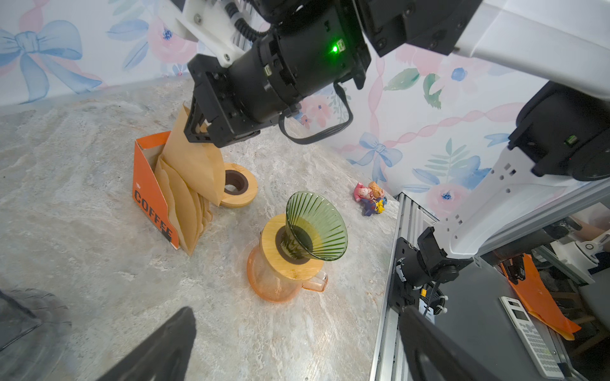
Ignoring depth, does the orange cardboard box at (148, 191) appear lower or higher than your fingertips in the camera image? Higher.
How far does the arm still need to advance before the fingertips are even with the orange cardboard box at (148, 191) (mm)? 217
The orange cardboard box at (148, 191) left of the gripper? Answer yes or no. Yes.
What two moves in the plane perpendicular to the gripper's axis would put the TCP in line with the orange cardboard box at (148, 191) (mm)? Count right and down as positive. (-213, 45)
